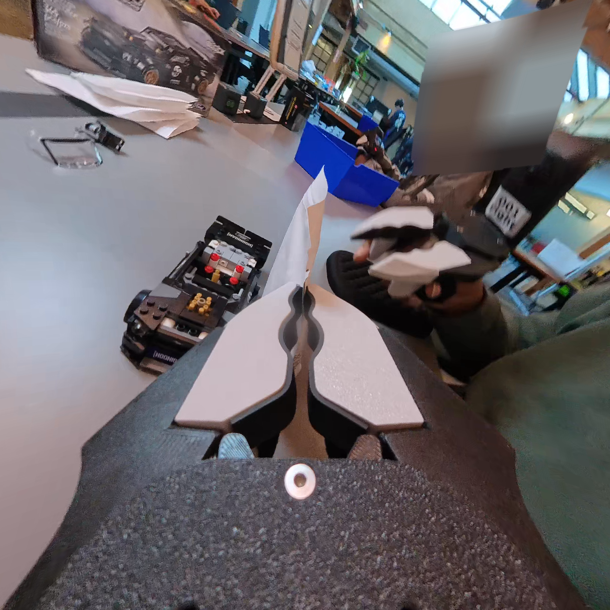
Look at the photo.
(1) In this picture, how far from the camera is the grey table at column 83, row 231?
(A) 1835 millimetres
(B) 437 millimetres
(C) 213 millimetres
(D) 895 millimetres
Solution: (C) 213 millimetres
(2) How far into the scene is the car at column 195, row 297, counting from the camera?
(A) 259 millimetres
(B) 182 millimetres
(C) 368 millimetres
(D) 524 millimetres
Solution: (B) 182 millimetres
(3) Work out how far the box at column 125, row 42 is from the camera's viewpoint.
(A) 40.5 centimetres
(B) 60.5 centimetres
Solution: (A) 40.5 centimetres
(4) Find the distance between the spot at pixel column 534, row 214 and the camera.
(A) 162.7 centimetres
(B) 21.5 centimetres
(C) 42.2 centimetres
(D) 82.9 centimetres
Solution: (B) 21.5 centimetres
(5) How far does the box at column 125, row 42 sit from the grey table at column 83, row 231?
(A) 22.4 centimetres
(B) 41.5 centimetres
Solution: (B) 41.5 centimetres
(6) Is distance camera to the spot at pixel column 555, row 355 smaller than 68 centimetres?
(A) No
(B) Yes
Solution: (B) Yes
